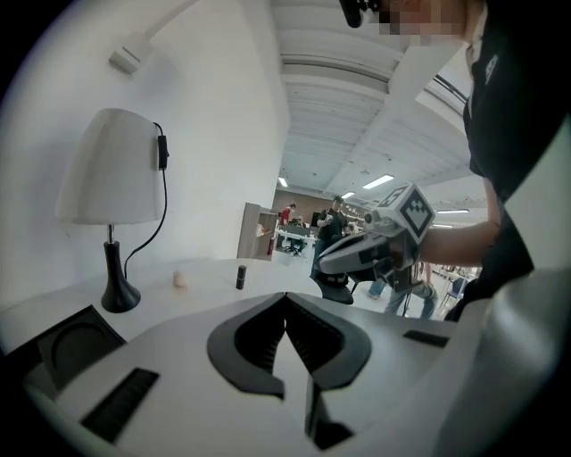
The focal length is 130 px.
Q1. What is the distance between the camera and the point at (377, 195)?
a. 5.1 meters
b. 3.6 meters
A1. b

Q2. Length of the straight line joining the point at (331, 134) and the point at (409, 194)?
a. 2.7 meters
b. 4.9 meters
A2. a

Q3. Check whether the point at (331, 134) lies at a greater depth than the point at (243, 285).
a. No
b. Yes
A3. b

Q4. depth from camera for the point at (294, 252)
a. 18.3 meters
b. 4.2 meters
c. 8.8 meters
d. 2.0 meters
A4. b

